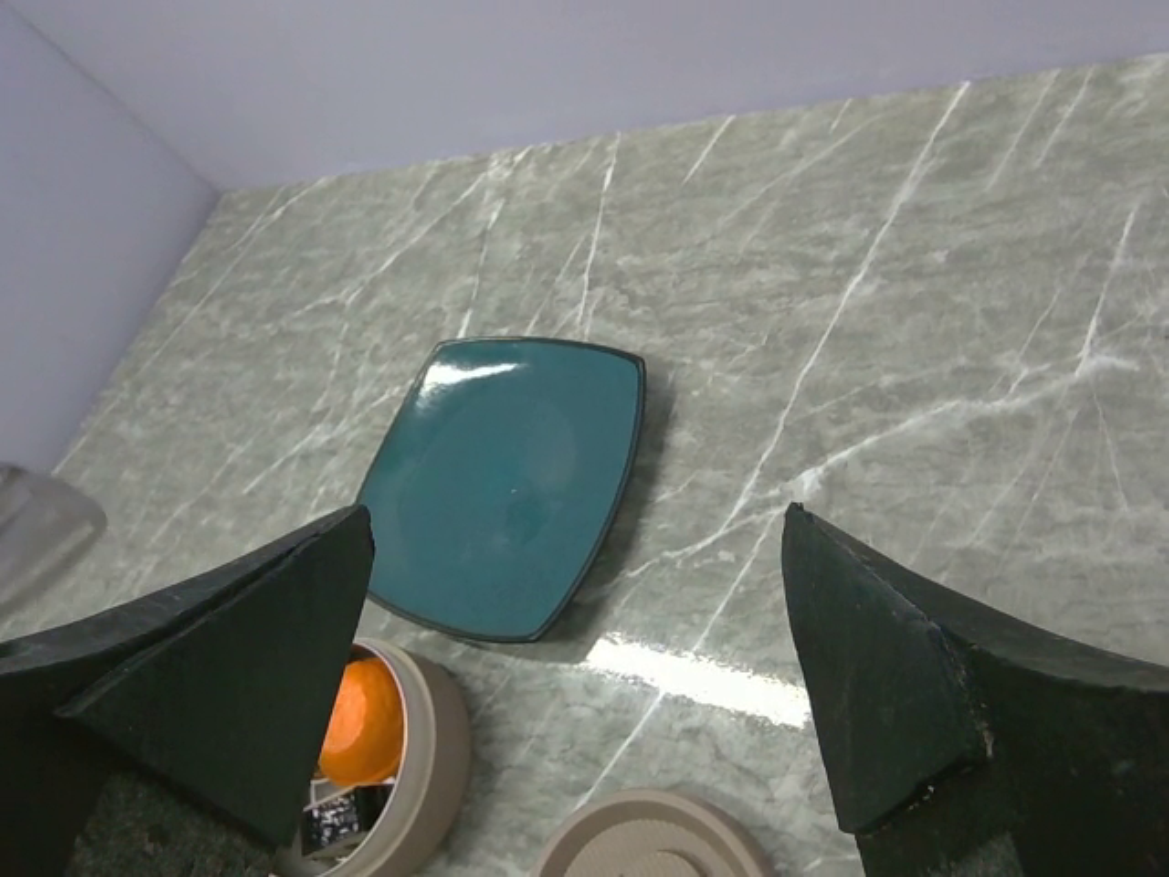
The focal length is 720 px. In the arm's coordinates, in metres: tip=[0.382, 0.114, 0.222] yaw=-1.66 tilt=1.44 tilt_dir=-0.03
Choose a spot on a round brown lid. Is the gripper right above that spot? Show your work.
Round brown lid: at (643, 832)
Going straight down, the gripper lands at: (806, 707)
Gap right in the picture ~ -0.073 m
Gap up in the picture ~ -0.047 m
Picture right, in the arm's axes = (cos(yaw), sin(yaw)) = (cos(-1.66), sin(-1.66)) = (-0.089, -0.996)
Picture up, in the arm's axes = (-sin(yaw), cos(yaw)) = (0.996, -0.089)
Move = gap right * picture right + gap up * picture up = -0.073 * (-0.089, -0.996) + (-0.047) * (0.996, -0.089) = (-0.040, 0.077) m
Goal = tip + move = (0.382, 0.114) + (-0.040, 0.077) = (0.342, 0.191) m
Distance to move = sqrt((-0.040)**2 + 0.077**2) = 0.087 m
Lined up (within 0.02 m)? 0.087 >= 0.02, so no
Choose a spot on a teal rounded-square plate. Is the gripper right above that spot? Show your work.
Teal rounded-square plate: at (497, 479)
Going straight down, the gripper lands at: (806, 707)
Gap right in the picture ~ -0.160 m
Gap up in the picture ~ 0.140 m
Picture right, in the arm's axes = (cos(yaw), sin(yaw)) = (cos(-1.66), sin(-1.66)) = (-0.089, -0.996)
Picture up, in the arm's axes = (-sin(yaw), cos(yaw)) = (0.996, -0.089)
Move = gap right * picture right + gap up * picture up = -0.160 * (-0.089, -0.996) + 0.140 * (0.996, -0.089) = (0.154, 0.147) m
Goal = tip + move = (0.382, 0.114) + (0.154, 0.147) = (0.536, 0.261) m
Distance to move = sqrt(0.154**2 + 0.147**2) = 0.213 m
Lined up (within 0.02 m)? 0.213 >= 0.02, so no
